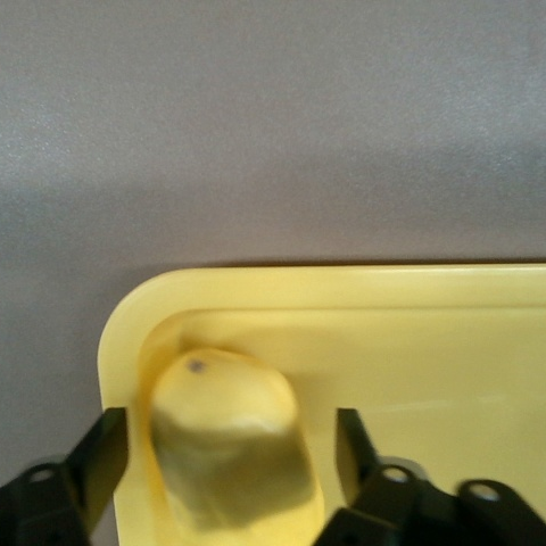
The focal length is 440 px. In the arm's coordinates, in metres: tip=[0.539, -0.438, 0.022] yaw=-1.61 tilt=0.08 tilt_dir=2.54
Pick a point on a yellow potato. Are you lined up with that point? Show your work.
Yellow potato: at (228, 421)
Going straight down, the gripper lands at: (231, 444)
Error right in the image ~ 0.001 m
Error up in the image ~ 0.018 m
Image right, in the arm's axes = (cos(yaw), sin(yaw)) = (cos(-1.61), sin(-1.61)) = (-0.039, -0.999)
Image up, in the arm's axes = (-sin(yaw), cos(yaw)) = (0.999, -0.039)
Move = error right * image right + error up * image up = 0.001 * (-0.039, -0.999) + 0.018 * (0.999, -0.039) = (0.018, -0.002) m
New position = tip + move = (0.539, -0.438) + (0.018, -0.002) = (0.557, -0.440) m
Distance to move = sqrt(0.018**2 + (-0.002)**2) = 0.018 m
Lined up (within 0.02 m)? 0.018 < 0.02, so yes
